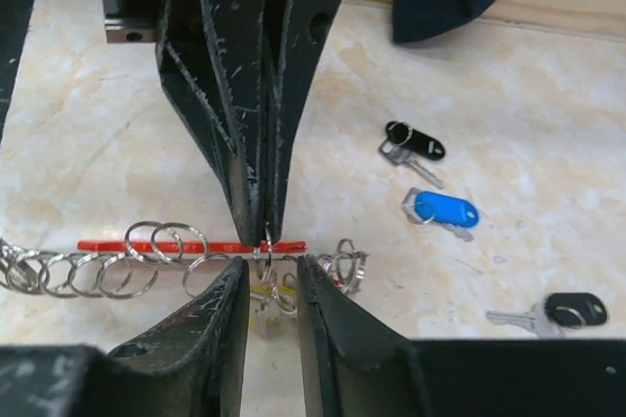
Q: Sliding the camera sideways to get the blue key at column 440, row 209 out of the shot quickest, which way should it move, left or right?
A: left
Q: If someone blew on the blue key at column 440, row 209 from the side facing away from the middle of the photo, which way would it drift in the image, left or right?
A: left
